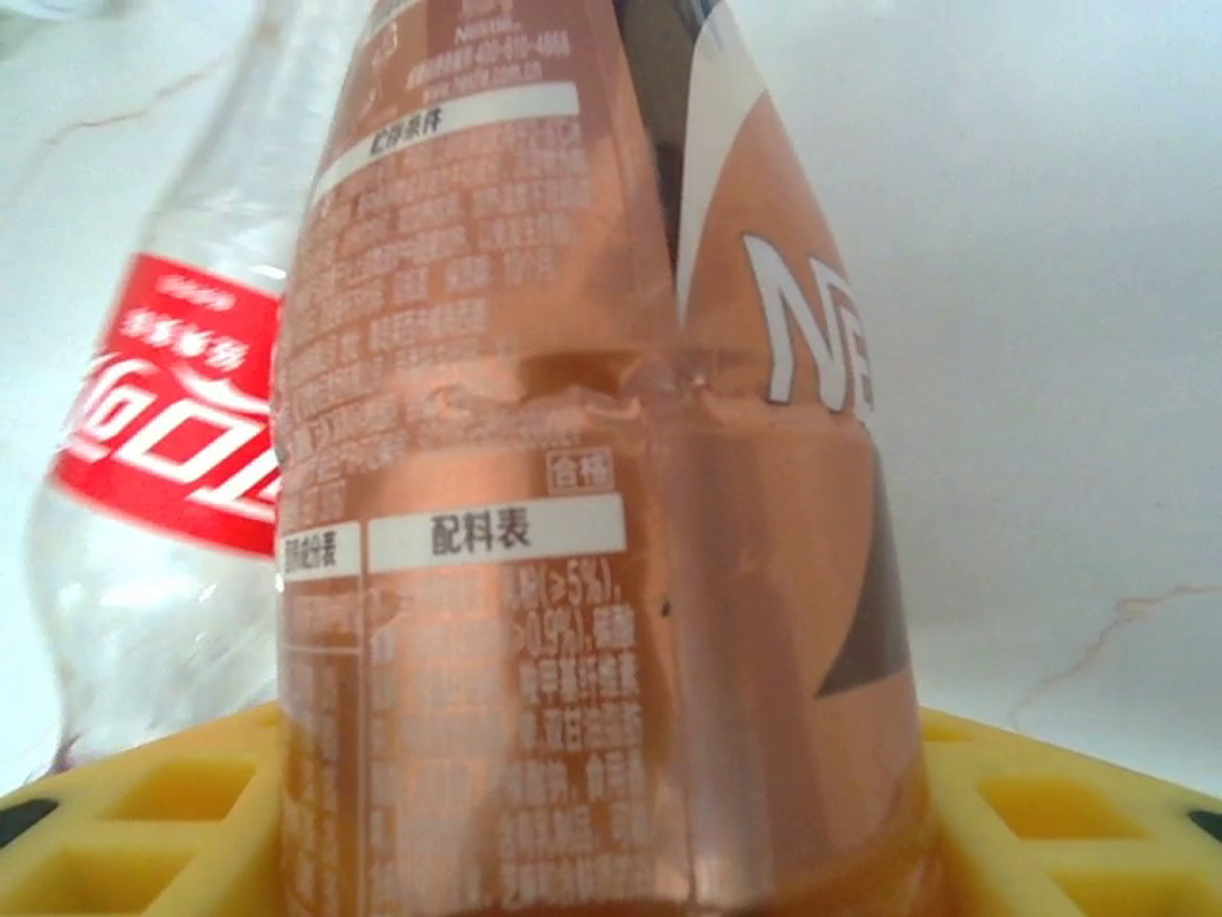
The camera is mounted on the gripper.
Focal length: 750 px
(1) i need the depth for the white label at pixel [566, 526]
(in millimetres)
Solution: 54 millimetres
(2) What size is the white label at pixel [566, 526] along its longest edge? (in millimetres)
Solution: 20 millimetres
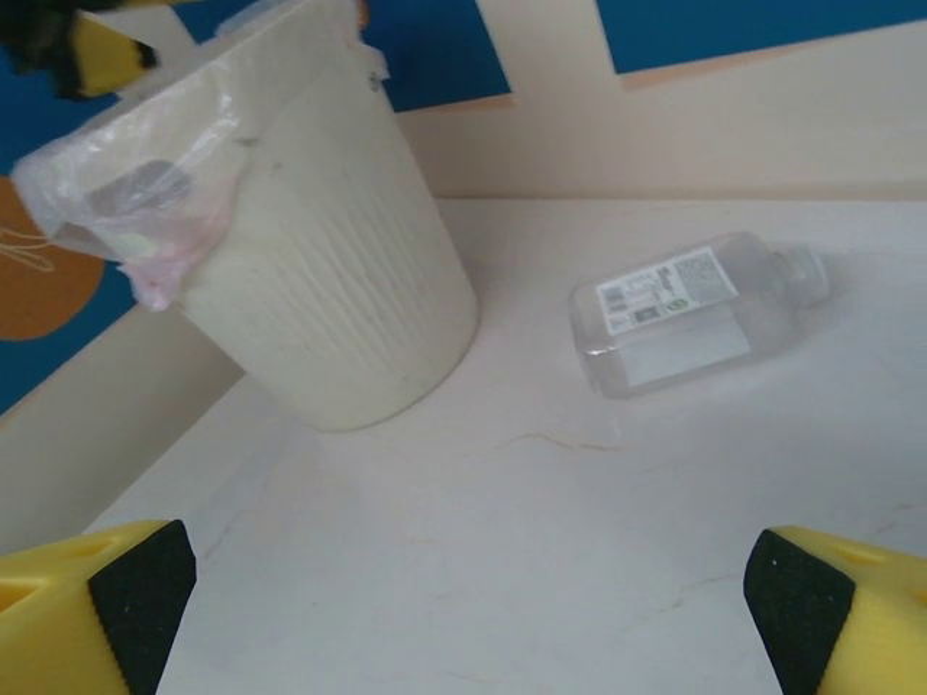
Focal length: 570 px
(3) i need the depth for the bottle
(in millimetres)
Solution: 361 millimetres
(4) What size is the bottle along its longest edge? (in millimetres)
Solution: 162 millimetres
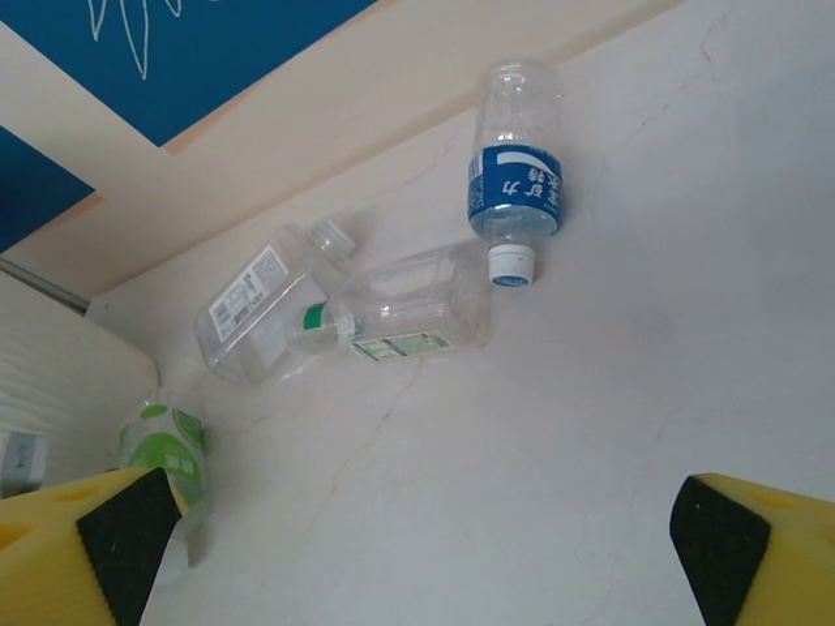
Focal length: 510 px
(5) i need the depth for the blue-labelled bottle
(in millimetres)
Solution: 337 millimetres
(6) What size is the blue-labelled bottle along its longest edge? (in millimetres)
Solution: 161 millimetres
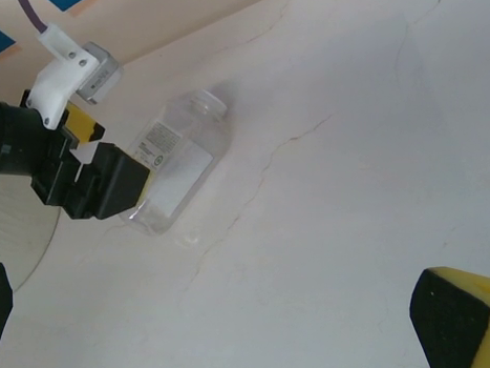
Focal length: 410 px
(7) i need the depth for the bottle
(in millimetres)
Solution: 498 millimetres
